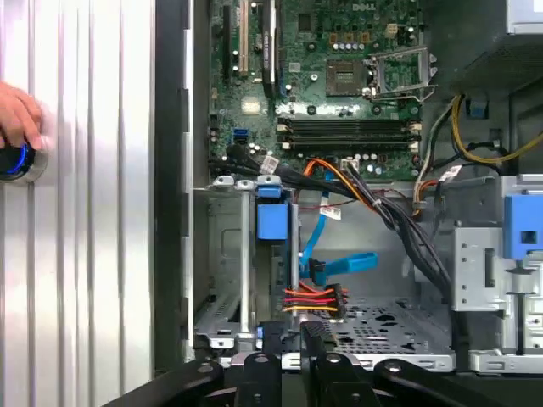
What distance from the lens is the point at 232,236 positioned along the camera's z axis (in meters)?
0.410

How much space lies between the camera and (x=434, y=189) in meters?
0.343

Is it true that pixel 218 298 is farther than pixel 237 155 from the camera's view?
Yes

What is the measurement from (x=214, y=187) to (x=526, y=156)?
320 mm

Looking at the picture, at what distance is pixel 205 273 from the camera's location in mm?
386

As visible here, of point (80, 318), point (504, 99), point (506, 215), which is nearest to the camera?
point (506, 215)

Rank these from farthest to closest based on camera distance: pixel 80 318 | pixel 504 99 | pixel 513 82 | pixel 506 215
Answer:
1. pixel 80 318
2. pixel 504 99
3. pixel 513 82
4. pixel 506 215

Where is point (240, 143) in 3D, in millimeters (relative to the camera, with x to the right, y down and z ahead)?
(-34, -74, 391)

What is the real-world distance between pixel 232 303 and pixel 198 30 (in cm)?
28.3

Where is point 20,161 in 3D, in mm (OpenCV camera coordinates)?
(-297, -55, 398)

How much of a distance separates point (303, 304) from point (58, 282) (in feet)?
1.104

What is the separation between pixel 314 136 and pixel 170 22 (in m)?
0.196

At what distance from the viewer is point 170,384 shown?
9.7 cm

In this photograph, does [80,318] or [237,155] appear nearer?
[237,155]

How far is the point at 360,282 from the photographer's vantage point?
1.326 feet

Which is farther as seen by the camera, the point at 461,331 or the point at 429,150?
the point at 429,150

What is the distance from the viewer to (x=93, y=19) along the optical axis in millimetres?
426

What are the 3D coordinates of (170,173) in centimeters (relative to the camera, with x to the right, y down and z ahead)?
(-7.1, -2.4, 23.9)

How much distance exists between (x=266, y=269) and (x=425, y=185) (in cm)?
21.4

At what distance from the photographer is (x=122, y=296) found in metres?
0.420

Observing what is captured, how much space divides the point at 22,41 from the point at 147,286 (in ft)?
1.165

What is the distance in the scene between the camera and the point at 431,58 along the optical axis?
0.359 meters

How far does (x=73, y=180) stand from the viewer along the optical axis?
42.4 centimetres
